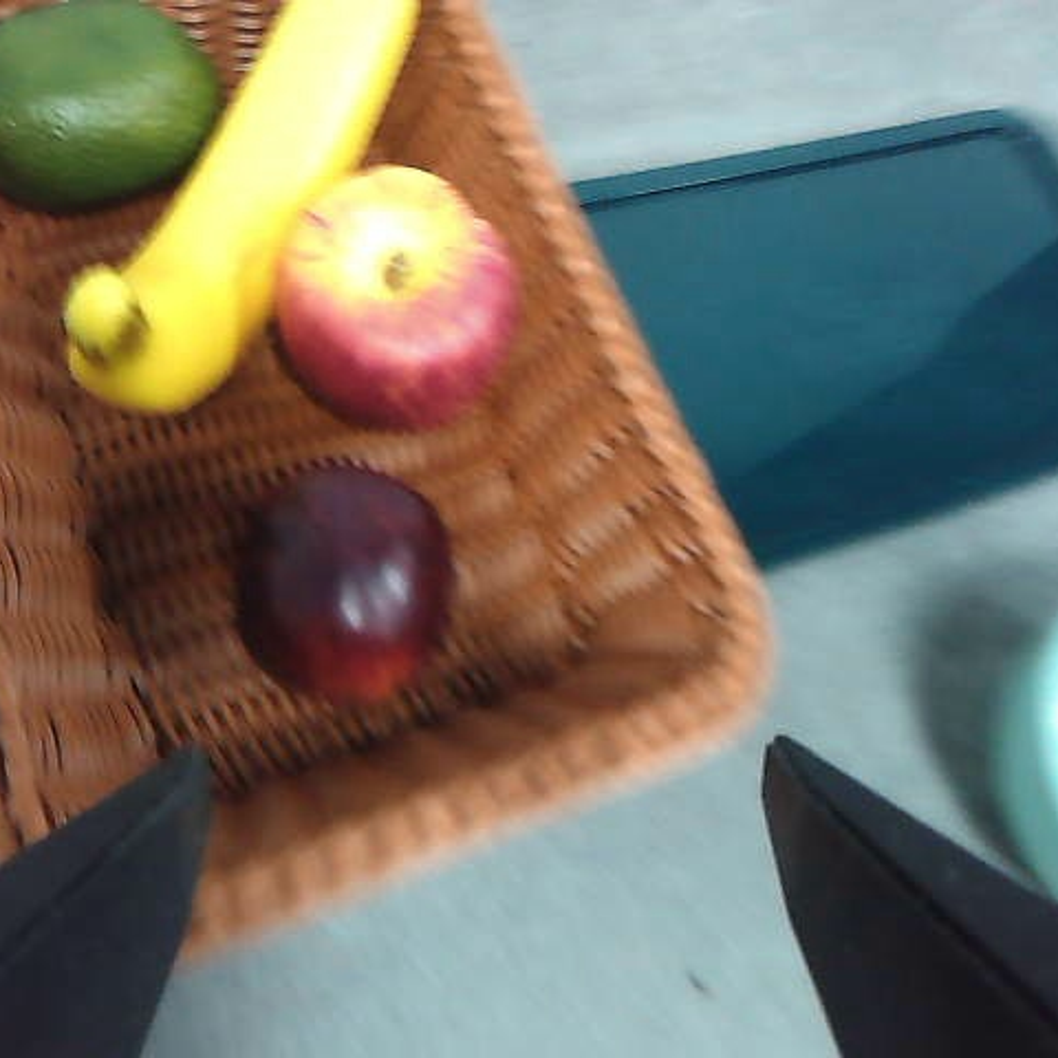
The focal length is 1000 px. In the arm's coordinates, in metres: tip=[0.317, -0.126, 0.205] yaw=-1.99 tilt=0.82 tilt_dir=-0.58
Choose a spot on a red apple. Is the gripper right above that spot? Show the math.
Red apple: at (397, 285)
Where the gripper would land: (385, 909)
Gap right in the image ≈ -0.010 m
Gap up in the image ≈ 0.153 m
Image right, in the arm's axes = (cos(yaw), sin(yaw)) = (cos(-1.99), sin(-1.99)) = (-0.407, -0.913)
Image up, in the arm's axes = (-sin(yaw), cos(yaw)) = (0.913, -0.407)
Move = gap right * image right + gap up * image up = -0.010 * (-0.407, -0.913) + 0.153 * (0.913, -0.407) = (0.144, -0.053) m
New position = tip + move = (0.317, -0.126) + (0.144, -0.053) = (0.461, -0.179) m
Length of the move = sqrt(0.144^2 + (-0.053)^2) = 0.153 m
Lined up (within 0.02 m)? 0.153 >= 0.02, so no
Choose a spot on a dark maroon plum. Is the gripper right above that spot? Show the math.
Dark maroon plum: at (349, 574)
Where the gripper would land: (385, 909)
Gap right in the image ≈ -0.018 m
Gap up in the image ≈ 0.069 m
Image right, in the arm's axes = (cos(yaw), sin(yaw)) = (cos(-1.99), sin(-1.99)) = (-0.407, -0.913)
Image up, in the arm's axes = (-sin(yaw), cos(yaw)) = (0.913, -0.407)
Move = gap right * image right + gap up * image up = -0.018 * (-0.407, -0.913) + 0.069 * (0.913, -0.407) = (0.070, -0.012) m
New position = tip + move = (0.317, -0.126) + (0.070, -0.012) = (0.387, -0.138) m
Length of the move = sqrt(0.070^2 + (-0.012)^2) = 0.071 m
Lined up (within 0.02 m)? 0.071 >= 0.02, so no
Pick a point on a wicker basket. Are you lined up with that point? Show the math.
Wicker basket: at (73, 523)
Where the gripper would land: (385, 909)
Gap right in the image ≈ -0.095 m
Gap up in the image ≈ 0.100 m
Image right, in the arm's axes = (cos(yaw), sin(yaw)) = (cos(-1.99), sin(-1.99)) = (-0.407, -0.913)
Image up, in the arm's axes = (-sin(yaw), cos(yaw)) = (0.913, -0.407)
Move = gap right * image right + gap up * image up = -0.095 * (-0.407, -0.913) + 0.100 * (0.913, -0.407) = (0.130, 0.046) m
New position = tip + move = (0.317, -0.126) + (0.130, 0.046) = (0.447, -0.080) m
Length of the move = sqrt(0.130^2 + 0.046^2) = 0.138 m
Lined up (within 0.02 m)? 0.138 >= 0.02, so no
